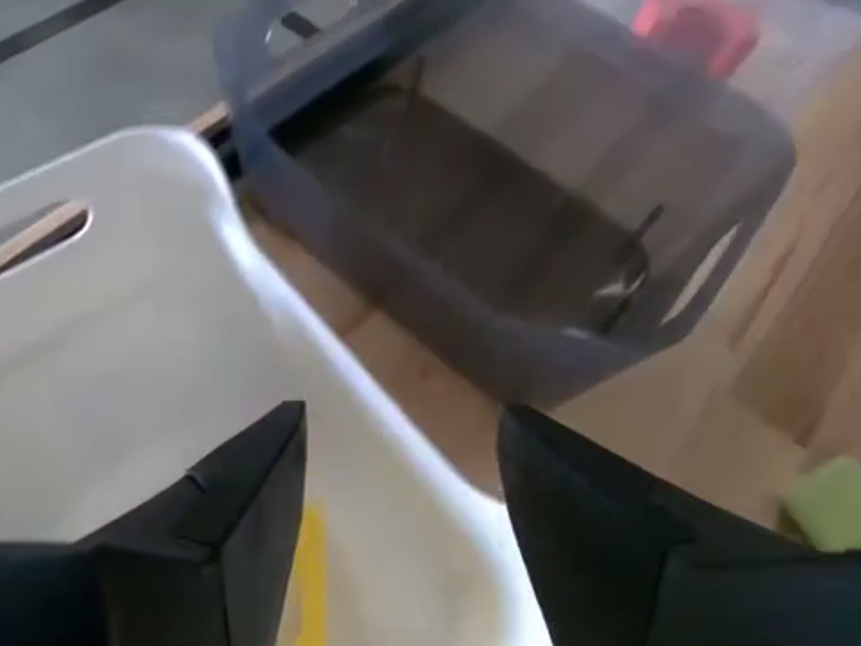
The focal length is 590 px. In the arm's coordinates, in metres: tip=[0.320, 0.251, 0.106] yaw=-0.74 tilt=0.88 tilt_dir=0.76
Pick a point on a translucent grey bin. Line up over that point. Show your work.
Translucent grey bin: at (517, 168)
Where the gripper would land: (361, 547)
Error right in the picture ≈ 0.084 m
Error up in the picture ≈ 0.192 m
Picture right, in the arm's axes = (cos(yaw), sin(yaw)) = (cos(-0.74), sin(-0.74)) = (0.738, -0.674)
Picture up, in the arm's axes = (-sin(yaw), cos(yaw)) = (0.674, 0.738)
Move = error right * picture right + error up * picture up = 0.084 * (0.738, -0.674) + 0.192 * (0.674, 0.738) = (0.191, 0.085) m
New position = tip + move = (0.320, 0.251) + (0.191, 0.085) = (0.511, 0.336) m
Length of the move = sqrt(0.191^2 + 0.085^2) = 0.209 m
Lined up before the move (within 0.02 m)? 0.209 >= 0.02, so no
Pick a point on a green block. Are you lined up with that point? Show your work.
Green block: at (849, 516)
Where the gripper would land: (361, 547)
Error right in the picture ≈ 0.185 m
Error up in the picture ≈ 0.011 m
Picture right, in the arm's axes = (cos(yaw), sin(yaw)) = (cos(-0.74), sin(-0.74)) = (0.738, -0.674)
Picture up, in the arm's axes = (-sin(yaw), cos(yaw)) = (0.674, 0.738)
Move = error right * picture right + error up * picture up = 0.185 * (0.738, -0.674) + 0.011 * (0.674, 0.738) = (0.144, -0.117) m
New position = tip + move = (0.320, 0.251) + (0.144, -0.117) = (0.464, 0.134) m
Length of the move = sqrt(0.144^2 + (-0.117)^2) = 0.186 m
Lined up (within 0.02 m)? 0.186 >= 0.02, so no
